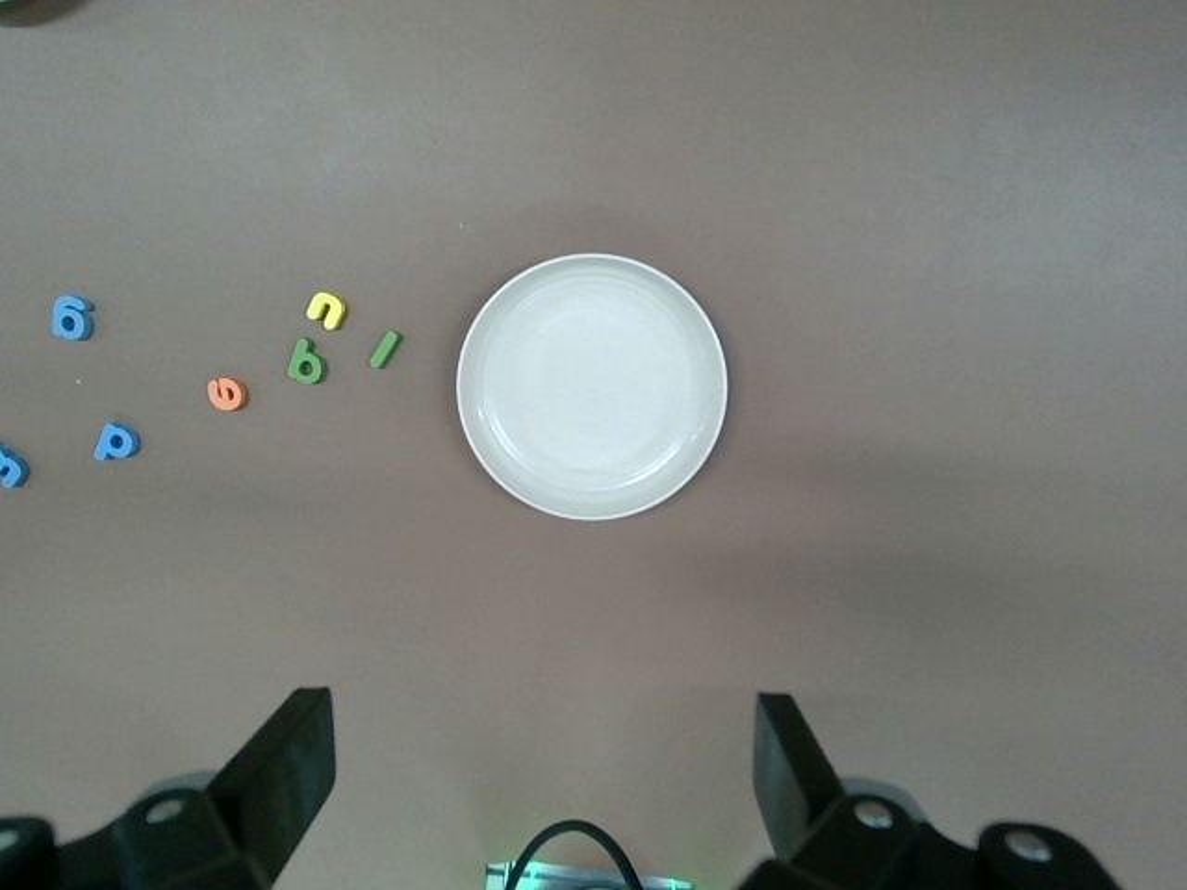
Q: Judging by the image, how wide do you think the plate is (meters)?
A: 0.199 metres.
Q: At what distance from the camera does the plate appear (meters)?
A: 0.545 metres.
